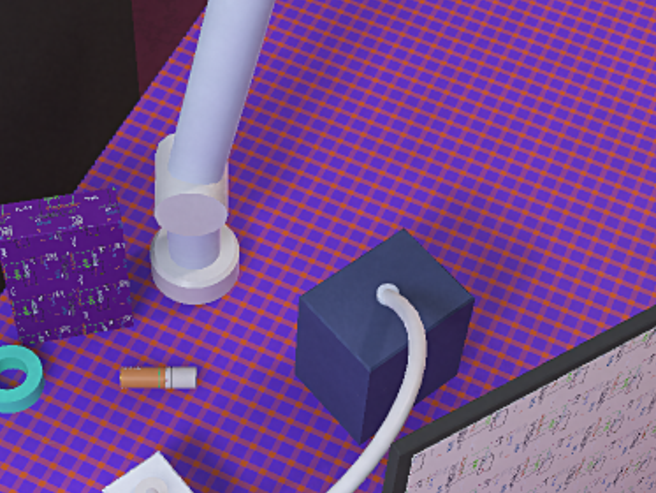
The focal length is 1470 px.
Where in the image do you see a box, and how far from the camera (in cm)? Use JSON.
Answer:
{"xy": [64, 264], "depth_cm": 121.1}

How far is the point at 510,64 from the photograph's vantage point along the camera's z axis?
59.67 inches

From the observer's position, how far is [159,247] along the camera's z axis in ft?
4.33

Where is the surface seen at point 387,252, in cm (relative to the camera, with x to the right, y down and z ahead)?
(5.0, 0.5, 121.5)

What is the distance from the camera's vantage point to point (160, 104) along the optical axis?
1.46 m

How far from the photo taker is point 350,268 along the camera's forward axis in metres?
1.20

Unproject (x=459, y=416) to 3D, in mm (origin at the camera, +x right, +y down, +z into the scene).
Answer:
(65, 84, 722)

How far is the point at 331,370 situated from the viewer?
47.82 inches

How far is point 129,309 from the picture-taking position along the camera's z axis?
128.7 cm

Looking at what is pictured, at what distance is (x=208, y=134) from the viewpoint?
115.4cm

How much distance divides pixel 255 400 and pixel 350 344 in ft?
0.49

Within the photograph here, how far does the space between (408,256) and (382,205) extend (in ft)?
0.64

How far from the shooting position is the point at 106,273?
4.053 ft

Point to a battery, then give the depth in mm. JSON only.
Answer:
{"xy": [159, 377], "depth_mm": 1264}

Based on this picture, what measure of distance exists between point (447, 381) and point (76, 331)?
0.33m
